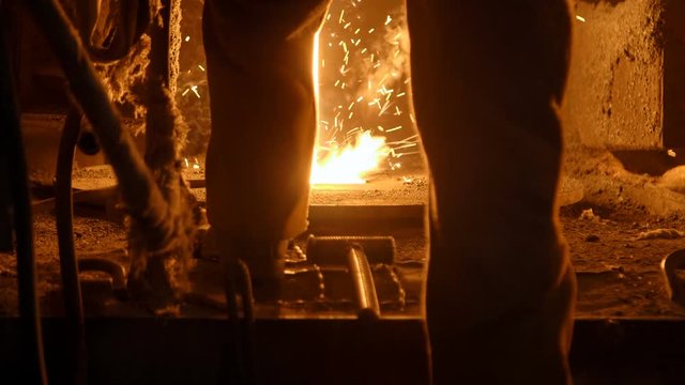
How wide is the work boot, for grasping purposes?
0.11 m

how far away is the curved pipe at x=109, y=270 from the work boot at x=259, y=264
0.33 m

